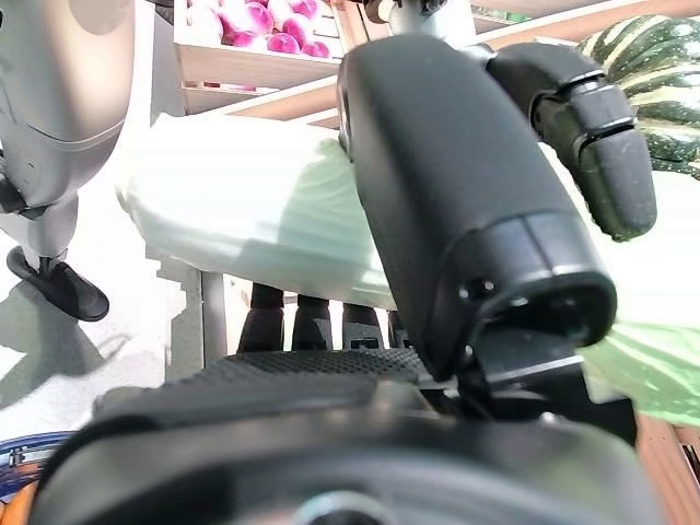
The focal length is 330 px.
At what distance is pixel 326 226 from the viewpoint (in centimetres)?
11.1

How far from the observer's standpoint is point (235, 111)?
1.686 ft

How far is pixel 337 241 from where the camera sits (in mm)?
111

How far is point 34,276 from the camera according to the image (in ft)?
2.012

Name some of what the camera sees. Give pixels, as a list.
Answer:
- cabbage (252, 208)

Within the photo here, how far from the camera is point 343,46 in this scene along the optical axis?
79.9 cm

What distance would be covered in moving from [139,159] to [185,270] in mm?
766

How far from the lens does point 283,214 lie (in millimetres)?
114

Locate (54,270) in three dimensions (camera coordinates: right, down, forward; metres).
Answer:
(-0.550, 0.031, 0.619)

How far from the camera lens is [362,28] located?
2.476 ft

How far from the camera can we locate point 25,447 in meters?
0.310

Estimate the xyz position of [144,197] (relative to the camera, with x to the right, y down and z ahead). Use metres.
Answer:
(-0.072, -0.020, 0.117)

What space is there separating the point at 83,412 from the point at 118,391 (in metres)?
0.061
